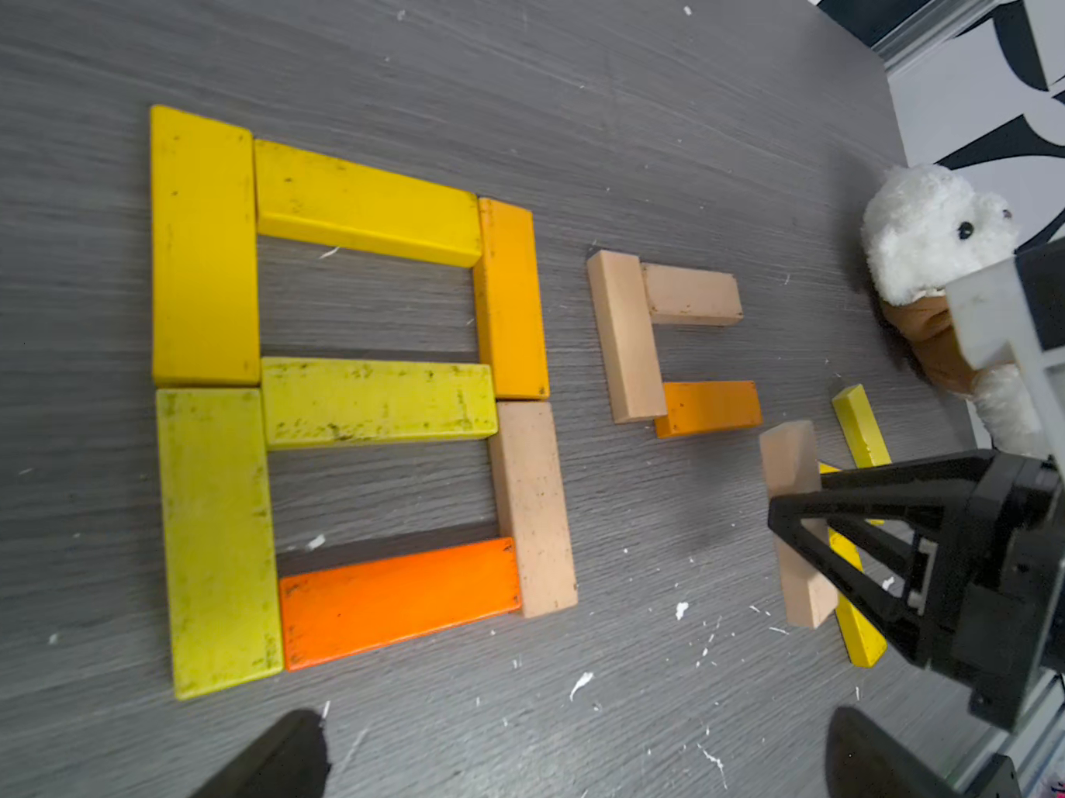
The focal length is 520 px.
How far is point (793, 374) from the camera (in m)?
0.405
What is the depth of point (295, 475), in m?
0.195
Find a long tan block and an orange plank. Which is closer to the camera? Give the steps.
Long tan block: at (618, 288), depth ≈ 29.0 cm
Orange plank: at (354, 609), depth ≈ 18.4 cm
Comparison: 18.4 < 29.0
Answer: orange plank
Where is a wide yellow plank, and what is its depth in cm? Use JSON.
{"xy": [209, 421], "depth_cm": 16.9}
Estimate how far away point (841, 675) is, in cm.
36.8
